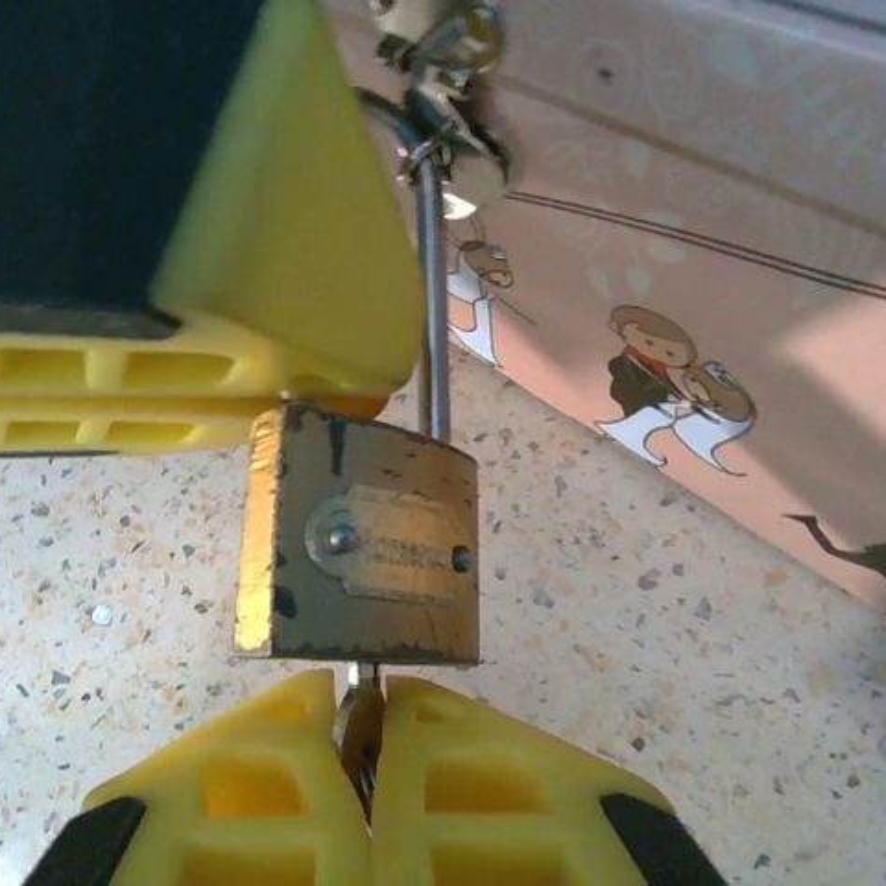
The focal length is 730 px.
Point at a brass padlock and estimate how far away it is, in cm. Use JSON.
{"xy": [360, 515], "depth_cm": 7.4}
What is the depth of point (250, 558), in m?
0.074
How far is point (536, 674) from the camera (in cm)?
12.3
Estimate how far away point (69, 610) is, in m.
0.143
